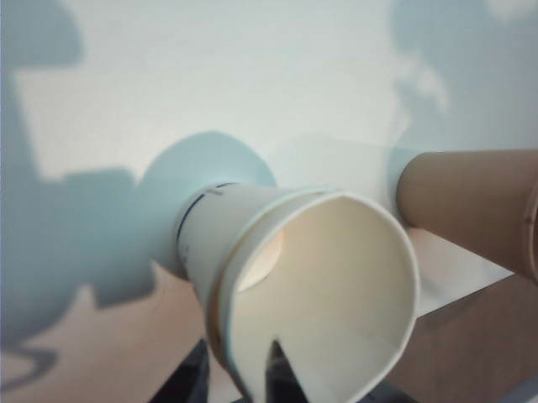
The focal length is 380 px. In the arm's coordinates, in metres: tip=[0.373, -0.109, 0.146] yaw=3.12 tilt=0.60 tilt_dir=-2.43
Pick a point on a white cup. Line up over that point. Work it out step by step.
White cup: at (307, 269)
Spot straight below the gripper: (220, 331)
Offset right in the picture ≈ 0.068 m
Offset up in the picture ≈ -0.008 m (measured parallel to the ground, though from here the point appears above the landing spot)
Picture right, in the arm's axes = (cos(yaw), sin(yaw)) = (cos(3.12), sin(3.12)) = (-1.000, 0.022)
Picture up, in the arm's axes = (-sin(yaw), cos(yaw)) = (-0.022, -1.000)
Move = offset right · picture right + offset up · picture up = 0.068 · (-1.000, 0.022) + (-0.008) · (-0.022, -1.000) = (-0.068, 0.009) m
Target = tip + move = (0.373, -0.109) + (-0.068, 0.009) = (0.305, -0.100) m
Length of the move = √((-0.068)² + 0.009²) = 0.069 m
Lined up before moving (within 0.02 m)? 0.069 ≥ 0.02, so no
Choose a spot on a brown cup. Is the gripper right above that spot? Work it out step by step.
Brown cup: at (473, 197)
Spot straight below the gripper: (220, 331)
Offset right in the picture ≈ 0.153 m
Offset up in the picture ≈ 0.030 m
Picture right, in the arm's axes = (cos(yaw), sin(yaw)) = (cos(3.12), sin(3.12)) = (-1.000, 0.022)
Picture up, in the arm's axes = (-sin(yaw), cos(yaw)) = (-0.022, -1.000)
Move = offset right · picture right + offset up · picture up = 0.153 · (-1.000, 0.022) + 0.030 · (-0.022, -1.000) = (-0.154, -0.027) m
Target = tip + move = (0.373, -0.109) + (-0.154, -0.027) = (0.219, -0.136) m
Length of the move = √((-0.154)² + (-0.027)²) = 0.156 m
Lined up (within 0.02 m)? 0.156 ≥ 0.02, so no
